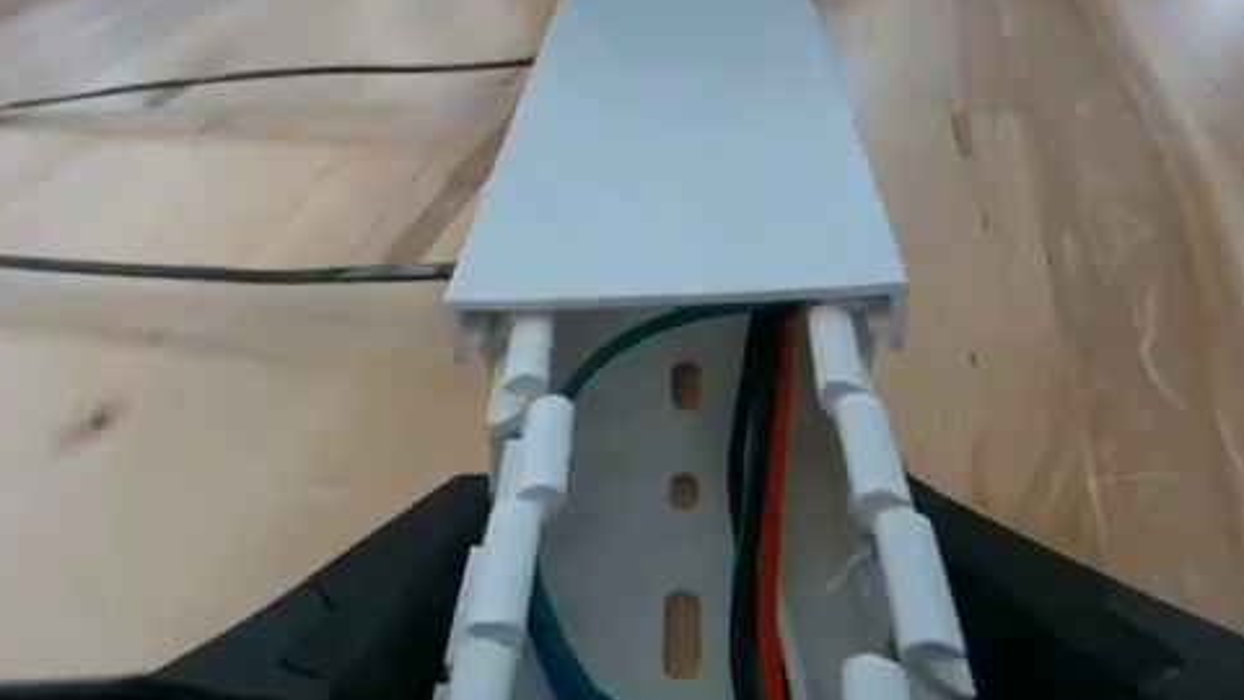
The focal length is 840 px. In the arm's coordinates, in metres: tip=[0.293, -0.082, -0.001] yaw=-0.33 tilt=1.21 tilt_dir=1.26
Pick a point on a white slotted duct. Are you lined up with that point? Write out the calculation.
White slotted duct: pixel (631, 592)
Going straight down, the gripper lands at: (682, 570)
Offset right in the image ≈ -0.007 m
Offset up in the image ≈ -0.004 m
Image right, in the arm's axes = (cos(yaw), sin(yaw)) = (cos(-0.33), sin(-0.33)) = (0.946, -0.324)
Image up, in the arm's axes = (-sin(yaw), cos(yaw)) = (0.324, 0.946)
Move = offset right · image right + offset up · image up = -0.007 · (0.946, -0.324) + (-0.004) · (0.324, 0.946) = (-0.008, -0.002) m
New position = tip + move = (0.293, -0.082) + (-0.008, -0.002) = (0.285, -0.084) m
Length of the move = √((-0.008)² + (-0.002)²) = 0.008 m
Lined up (within 0.02 m)? 0.008 < 0.02, so yes
